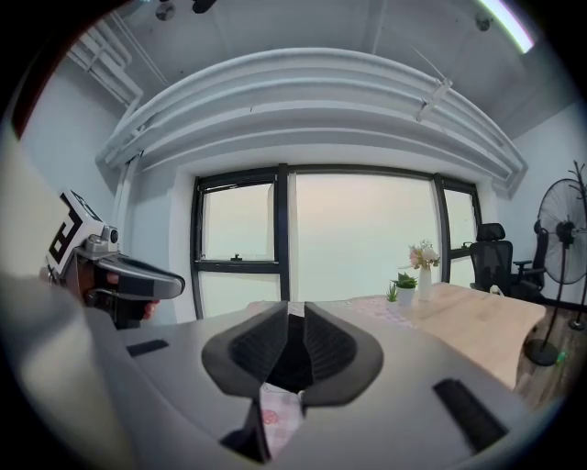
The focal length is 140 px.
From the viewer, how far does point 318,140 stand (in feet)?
2.94

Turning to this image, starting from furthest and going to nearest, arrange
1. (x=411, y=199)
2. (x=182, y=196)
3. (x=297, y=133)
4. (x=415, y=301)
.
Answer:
(x=411, y=199)
(x=182, y=196)
(x=297, y=133)
(x=415, y=301)

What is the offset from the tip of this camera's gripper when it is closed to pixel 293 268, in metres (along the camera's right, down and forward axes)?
(-0.034, 0.233, 1.053)

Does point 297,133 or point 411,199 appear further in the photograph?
point 411,199

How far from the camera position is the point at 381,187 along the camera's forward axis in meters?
1.20

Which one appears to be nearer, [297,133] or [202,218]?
[297,133]

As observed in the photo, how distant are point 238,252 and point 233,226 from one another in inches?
10.09

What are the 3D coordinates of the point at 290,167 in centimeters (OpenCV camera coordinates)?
(-7.0, -61.9, 119.3)

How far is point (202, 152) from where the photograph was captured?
3.113ft

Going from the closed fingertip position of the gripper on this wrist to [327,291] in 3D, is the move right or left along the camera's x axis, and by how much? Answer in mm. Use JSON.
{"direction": "right", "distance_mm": 270}

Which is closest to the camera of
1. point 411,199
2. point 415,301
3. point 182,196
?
point 415,301

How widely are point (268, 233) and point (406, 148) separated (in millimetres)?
1409

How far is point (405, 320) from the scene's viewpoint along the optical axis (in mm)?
440

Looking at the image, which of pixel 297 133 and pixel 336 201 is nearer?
pixel 297 133

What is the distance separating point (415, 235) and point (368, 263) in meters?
0.62

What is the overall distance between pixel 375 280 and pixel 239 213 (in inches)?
55.14

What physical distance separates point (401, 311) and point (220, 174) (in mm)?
1747

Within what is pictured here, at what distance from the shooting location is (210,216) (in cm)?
125.3

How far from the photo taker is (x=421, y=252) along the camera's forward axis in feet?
1.90

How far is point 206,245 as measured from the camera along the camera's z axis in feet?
4.08

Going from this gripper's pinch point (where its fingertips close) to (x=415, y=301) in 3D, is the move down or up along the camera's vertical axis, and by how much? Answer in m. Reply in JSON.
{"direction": "down", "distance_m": 0.312}

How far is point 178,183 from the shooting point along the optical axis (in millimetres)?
983

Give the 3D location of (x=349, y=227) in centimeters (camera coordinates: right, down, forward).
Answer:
(46.1, -6.9, 118.4)

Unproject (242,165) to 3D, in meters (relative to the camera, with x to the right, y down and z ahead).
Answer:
(-0.506, -0.634, 1.140)

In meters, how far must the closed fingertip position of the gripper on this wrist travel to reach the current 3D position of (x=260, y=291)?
1.18

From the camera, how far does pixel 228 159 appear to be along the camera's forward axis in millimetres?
1004

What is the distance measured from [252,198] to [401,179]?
59.98 inches
